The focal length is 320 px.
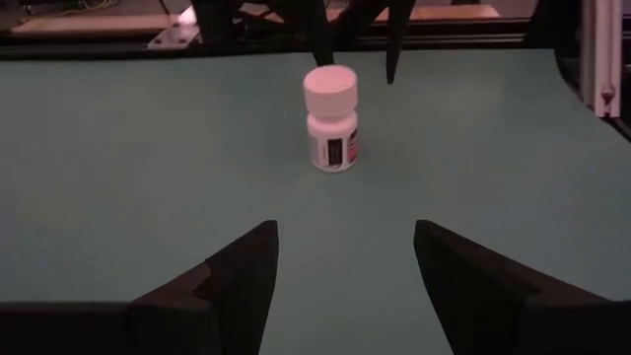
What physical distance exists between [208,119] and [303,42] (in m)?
0.148

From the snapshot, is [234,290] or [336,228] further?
[336,228]

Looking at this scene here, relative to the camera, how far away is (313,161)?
9.35 inches

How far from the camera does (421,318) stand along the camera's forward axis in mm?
158

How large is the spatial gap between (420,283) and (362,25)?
284 mm

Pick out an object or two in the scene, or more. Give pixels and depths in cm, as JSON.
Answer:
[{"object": "bottle", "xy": [329, 118], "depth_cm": 20.3}]

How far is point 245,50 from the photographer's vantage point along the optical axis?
36.2 centimetres

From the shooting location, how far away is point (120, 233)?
0.206m

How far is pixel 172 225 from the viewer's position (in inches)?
8.18

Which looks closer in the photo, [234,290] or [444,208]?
[234,290]

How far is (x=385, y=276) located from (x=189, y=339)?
14.0cm

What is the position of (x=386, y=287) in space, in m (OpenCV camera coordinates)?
(0.037, 0.057, 0.170)

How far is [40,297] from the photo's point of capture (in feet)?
0.586

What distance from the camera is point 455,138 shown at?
0.817 ft

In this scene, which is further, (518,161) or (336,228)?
(518,161)

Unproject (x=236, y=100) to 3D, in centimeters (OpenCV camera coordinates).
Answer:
(-7.9, -7.7, 30.6)

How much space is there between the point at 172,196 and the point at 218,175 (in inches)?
1.39

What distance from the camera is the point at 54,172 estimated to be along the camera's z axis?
0.252 m
